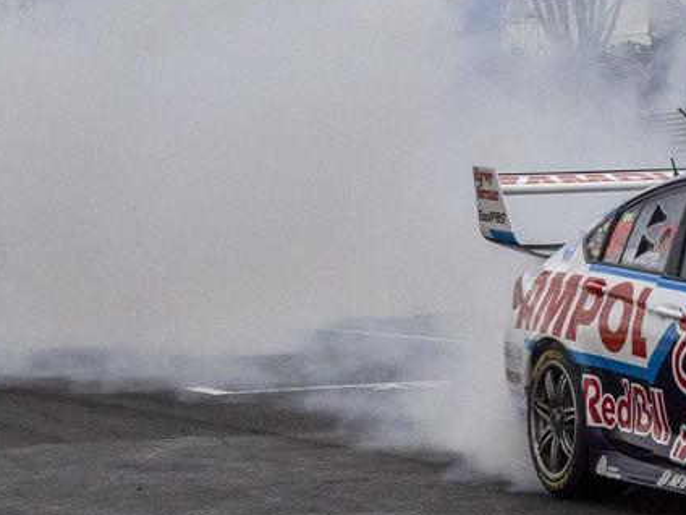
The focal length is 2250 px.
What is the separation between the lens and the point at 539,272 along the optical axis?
32.2ft

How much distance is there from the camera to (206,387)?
15.0 metres

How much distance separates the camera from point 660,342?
8416 mm

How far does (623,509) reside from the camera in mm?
8914

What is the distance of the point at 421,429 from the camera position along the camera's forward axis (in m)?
11.9

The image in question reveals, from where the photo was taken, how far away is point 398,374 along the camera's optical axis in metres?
15.2

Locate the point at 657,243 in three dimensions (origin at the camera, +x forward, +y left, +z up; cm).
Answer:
(887, -124, 5)

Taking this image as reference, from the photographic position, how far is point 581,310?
913 centimetres

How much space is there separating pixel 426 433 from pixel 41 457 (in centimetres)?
195

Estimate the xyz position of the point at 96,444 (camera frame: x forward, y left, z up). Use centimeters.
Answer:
(1201, 128, -97)

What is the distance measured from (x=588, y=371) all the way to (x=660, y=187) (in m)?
0.80

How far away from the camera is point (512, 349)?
9.80 m

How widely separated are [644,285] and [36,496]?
293cm

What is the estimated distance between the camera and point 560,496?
30.1 ft

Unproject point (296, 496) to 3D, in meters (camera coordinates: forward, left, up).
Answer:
(9.62, 0.19, -1.00)
